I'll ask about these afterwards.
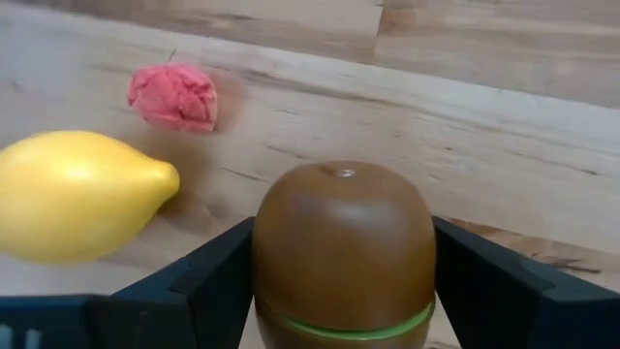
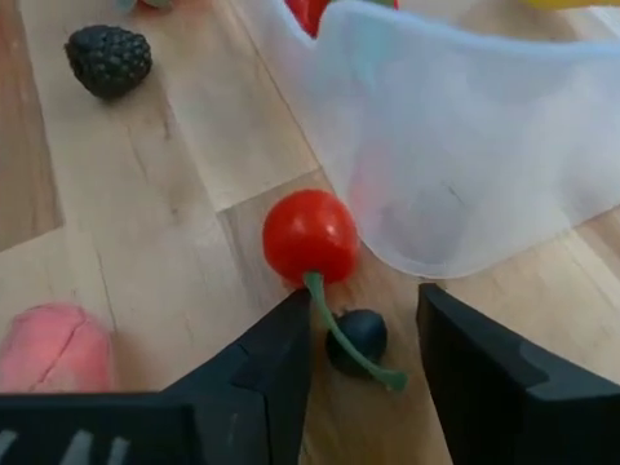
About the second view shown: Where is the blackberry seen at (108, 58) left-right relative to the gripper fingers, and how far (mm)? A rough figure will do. left by 84 millimeters
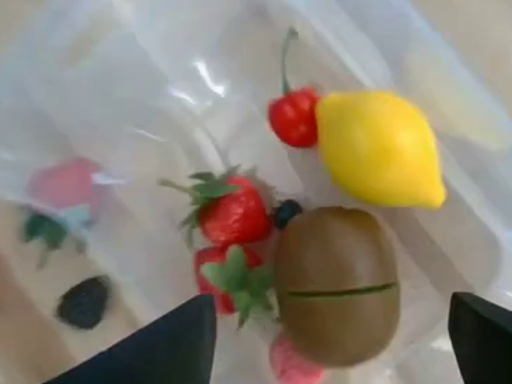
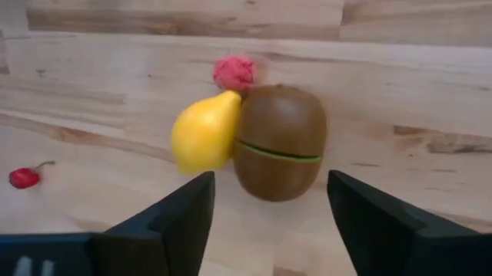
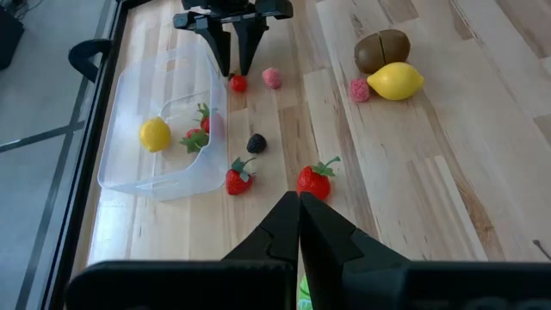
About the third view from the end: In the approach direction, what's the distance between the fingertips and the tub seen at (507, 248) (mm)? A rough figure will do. roughly 94 millimeters
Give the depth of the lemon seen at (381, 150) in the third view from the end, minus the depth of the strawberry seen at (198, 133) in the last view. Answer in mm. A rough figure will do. -231 millimeters
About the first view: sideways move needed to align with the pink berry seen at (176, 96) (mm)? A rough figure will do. left by 52 millimeters
